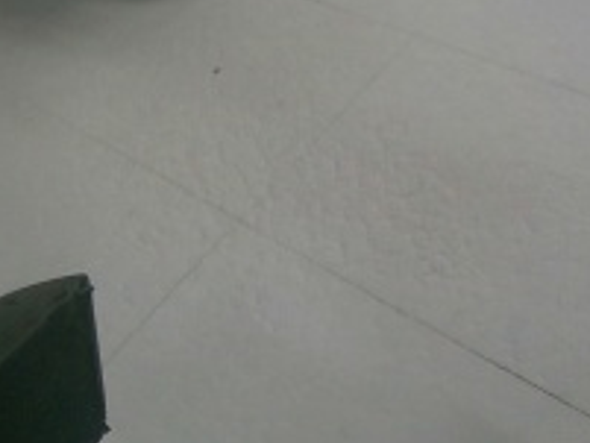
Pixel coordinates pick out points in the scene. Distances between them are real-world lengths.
Measure pixel (377, 66) to pixel (324, 347), straight line. Round it. Answer in a sentence. -> They're about 0.10 m apart.
Measure pixel (104, 124) to pixel (556, 224), straight line. Round it. Tell me briefly. -> approx 0.15 m
What's the length of the vector from pixel (19, 227) to pixel (462, 174)? Round it. Tell me briefly. -> Around 0.13 m.
At what distance from the camera does pixel (556, 224) appear? Round it. Tell me briefly. -> Somewhere near 0.17 m.
Which one's nearer, pixel (324, 347) or pixel (462, 174)? Tell me briefly. -> Pixel (324, 347), it seems.
